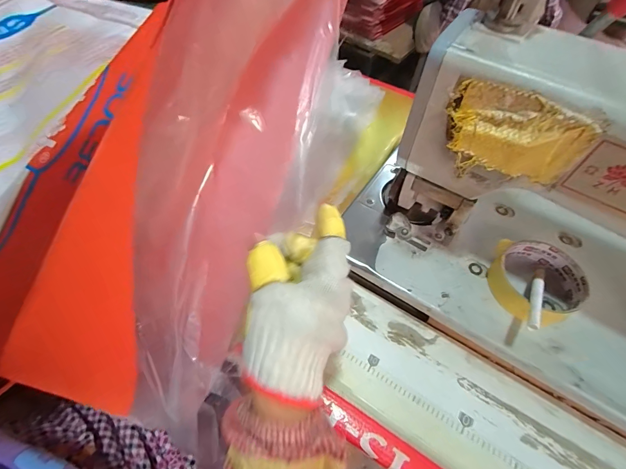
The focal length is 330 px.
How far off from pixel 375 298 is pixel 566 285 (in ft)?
0.637

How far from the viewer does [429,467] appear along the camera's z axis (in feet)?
0.954

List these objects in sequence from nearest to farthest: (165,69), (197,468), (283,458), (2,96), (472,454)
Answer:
1. (283,458)
2. (165,69)
3. (472,454)
4. (197,468)
5. (2,96)

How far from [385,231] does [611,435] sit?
0.290 m

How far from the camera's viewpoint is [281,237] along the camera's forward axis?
252mm

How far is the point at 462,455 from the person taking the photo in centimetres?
29.7

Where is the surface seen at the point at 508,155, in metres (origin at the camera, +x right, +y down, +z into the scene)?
(0.137, -0.056, 0.229)

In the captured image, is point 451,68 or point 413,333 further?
point 413,333

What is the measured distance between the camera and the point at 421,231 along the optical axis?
0.376 m

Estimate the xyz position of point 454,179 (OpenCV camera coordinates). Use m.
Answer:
(0.124, -0.048, 0.286)

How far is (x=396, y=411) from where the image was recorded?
12.51 inches

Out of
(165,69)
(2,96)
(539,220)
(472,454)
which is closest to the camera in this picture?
(165,69)

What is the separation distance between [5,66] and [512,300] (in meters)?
0.831

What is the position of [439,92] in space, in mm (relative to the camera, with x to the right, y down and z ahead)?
(93, -105, 239)

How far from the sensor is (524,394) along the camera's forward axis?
33.4 centimetres

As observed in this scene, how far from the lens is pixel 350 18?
148.6 centimetres

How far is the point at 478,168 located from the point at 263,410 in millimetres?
226

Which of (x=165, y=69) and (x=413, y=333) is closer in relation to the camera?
(x=165, y=69)

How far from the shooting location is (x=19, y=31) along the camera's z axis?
626mm

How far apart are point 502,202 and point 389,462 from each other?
0.314 meters

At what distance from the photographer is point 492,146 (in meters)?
0.232

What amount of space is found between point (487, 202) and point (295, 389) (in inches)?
13.15

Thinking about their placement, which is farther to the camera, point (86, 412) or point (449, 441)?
point (86, 412)
